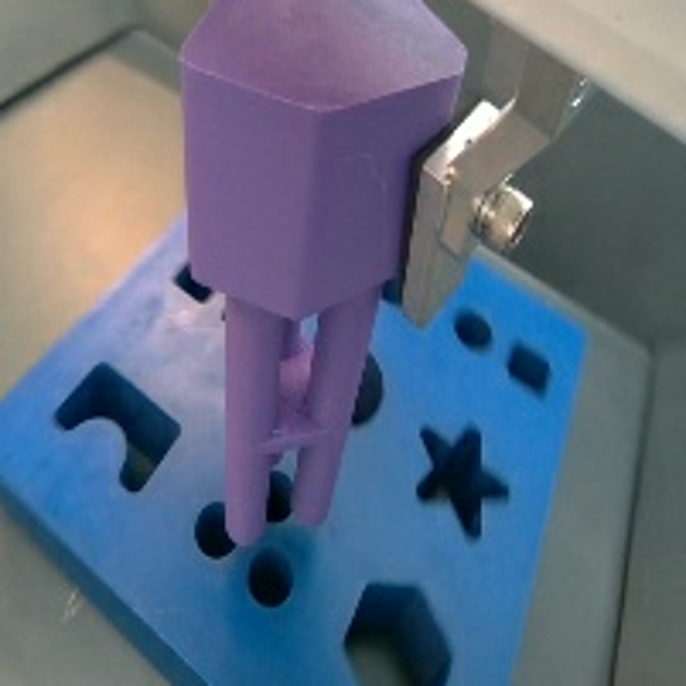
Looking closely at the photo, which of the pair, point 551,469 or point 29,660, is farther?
point 551,469

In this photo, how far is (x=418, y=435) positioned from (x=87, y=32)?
1.309 feet

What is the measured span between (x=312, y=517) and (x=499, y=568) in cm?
9.1

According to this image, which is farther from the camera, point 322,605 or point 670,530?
point 670,530

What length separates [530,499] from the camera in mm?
257

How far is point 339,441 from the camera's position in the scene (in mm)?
180

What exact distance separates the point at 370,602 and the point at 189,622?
0.254 feet

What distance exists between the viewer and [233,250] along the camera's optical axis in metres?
0.121

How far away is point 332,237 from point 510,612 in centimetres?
16.8

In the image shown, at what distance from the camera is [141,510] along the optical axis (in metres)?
0.220

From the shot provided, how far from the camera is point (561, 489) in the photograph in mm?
323

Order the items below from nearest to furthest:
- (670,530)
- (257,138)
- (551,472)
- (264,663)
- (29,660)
(257,138) → (264,663) → (29,660) → (551,472) → (670,530)

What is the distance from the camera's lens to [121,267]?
344mm

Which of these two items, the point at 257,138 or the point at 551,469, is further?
the point at 551,469

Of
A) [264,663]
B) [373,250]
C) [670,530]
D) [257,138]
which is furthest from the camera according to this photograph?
[670,530]

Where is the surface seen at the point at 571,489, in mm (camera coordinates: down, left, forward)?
(65, -135, 323)

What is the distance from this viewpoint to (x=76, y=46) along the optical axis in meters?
0.439

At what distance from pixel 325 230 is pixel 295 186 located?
0.011 metres

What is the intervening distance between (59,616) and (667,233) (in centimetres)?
39.4

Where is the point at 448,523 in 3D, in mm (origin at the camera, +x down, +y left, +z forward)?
(60, -47, 243)

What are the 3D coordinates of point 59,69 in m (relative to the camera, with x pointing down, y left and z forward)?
(-0.174, 0.240, 0.430)

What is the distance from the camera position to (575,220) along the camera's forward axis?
15.00 inches

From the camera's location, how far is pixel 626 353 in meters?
0.387
